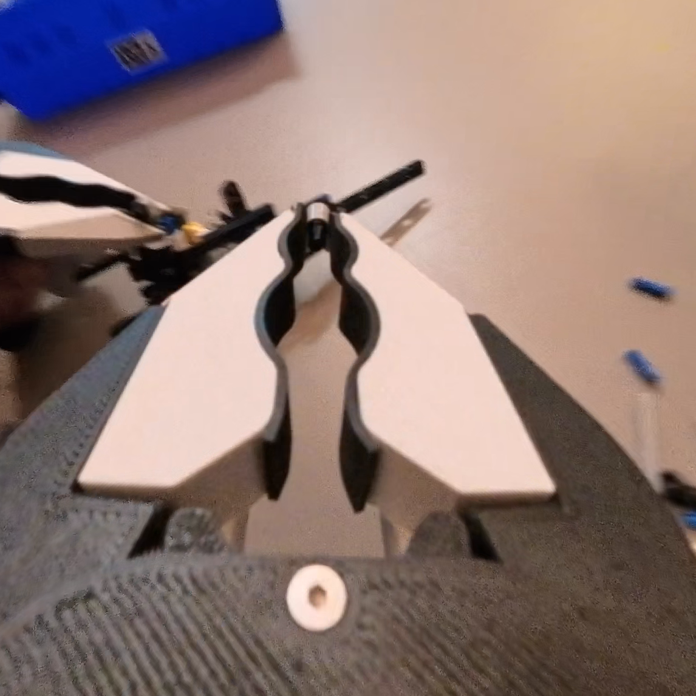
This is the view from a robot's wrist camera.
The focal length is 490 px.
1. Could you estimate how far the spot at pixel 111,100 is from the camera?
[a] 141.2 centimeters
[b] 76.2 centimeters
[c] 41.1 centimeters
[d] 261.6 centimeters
[c]
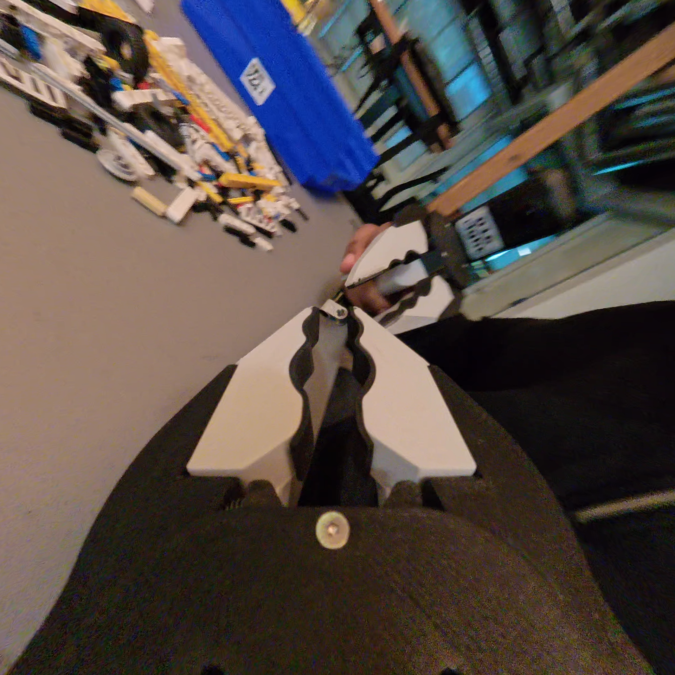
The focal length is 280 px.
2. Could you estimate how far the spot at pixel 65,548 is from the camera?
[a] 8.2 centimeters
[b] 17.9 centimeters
[a]
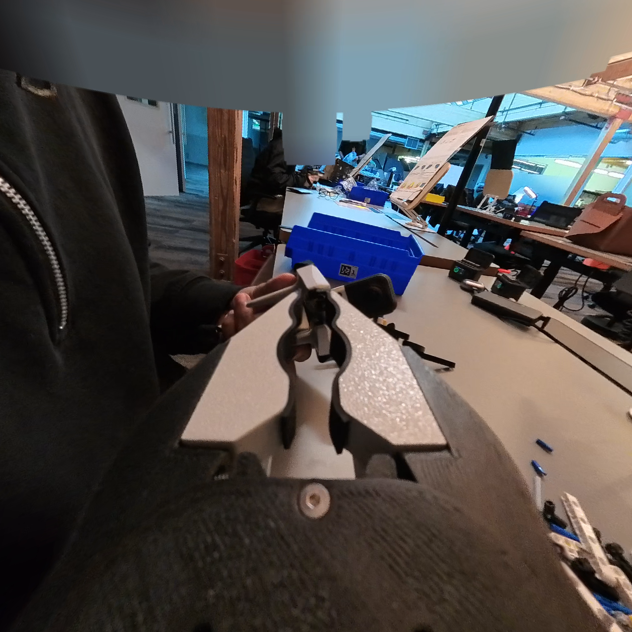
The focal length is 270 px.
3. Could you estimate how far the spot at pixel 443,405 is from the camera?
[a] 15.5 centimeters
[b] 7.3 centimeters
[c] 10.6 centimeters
[b]
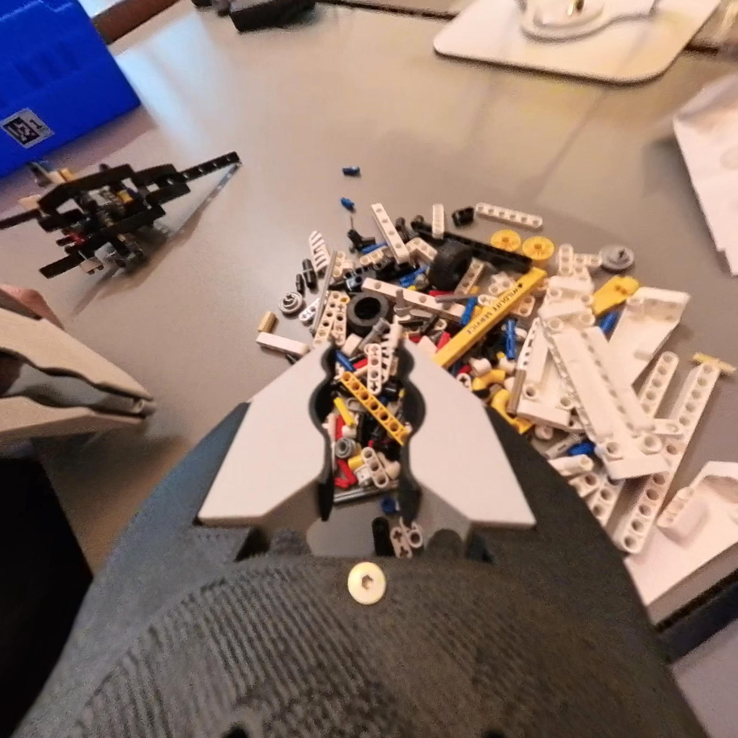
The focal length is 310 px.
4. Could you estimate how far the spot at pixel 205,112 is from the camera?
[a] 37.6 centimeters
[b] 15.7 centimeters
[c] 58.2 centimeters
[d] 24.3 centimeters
[a]
